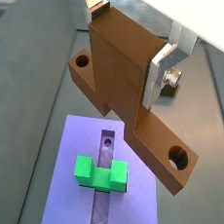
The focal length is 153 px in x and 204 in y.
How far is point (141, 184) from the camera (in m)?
0.333
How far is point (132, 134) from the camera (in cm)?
17.9
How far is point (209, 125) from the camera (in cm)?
45.8
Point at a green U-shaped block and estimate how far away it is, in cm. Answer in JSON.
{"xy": [98, 173], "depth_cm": 33.3}
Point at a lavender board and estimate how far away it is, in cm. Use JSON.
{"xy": [64, 176], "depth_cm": 34.0}
